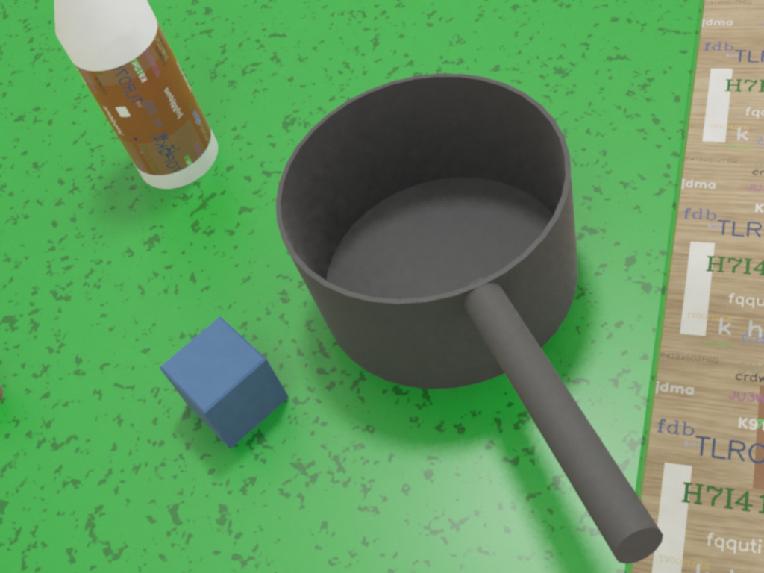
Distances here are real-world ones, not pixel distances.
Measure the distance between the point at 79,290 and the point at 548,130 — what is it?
1.128 ft

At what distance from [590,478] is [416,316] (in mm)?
148

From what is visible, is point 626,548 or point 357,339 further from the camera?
point 357,339

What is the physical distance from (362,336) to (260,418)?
0.09 meters

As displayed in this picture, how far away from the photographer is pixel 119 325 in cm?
70.9

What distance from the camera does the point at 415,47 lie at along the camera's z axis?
804 millimetres

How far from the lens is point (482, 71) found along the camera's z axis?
30.43 inches

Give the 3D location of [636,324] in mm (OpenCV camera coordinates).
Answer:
(150, 22, 623)

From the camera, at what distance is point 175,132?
2.413 feet

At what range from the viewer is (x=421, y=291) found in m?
0.67

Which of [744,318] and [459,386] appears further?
[744,318]

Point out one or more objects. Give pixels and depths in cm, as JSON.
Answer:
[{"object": "pot", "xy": [444, 225], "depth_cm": 69.2}]

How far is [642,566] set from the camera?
1.20m

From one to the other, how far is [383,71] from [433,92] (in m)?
0.15

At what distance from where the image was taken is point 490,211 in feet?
2.27

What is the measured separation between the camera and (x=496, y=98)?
2.093 feet

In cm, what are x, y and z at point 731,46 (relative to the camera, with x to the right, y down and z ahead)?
(54.1, -37.1, 163.2)

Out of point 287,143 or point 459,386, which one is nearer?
point 459,386
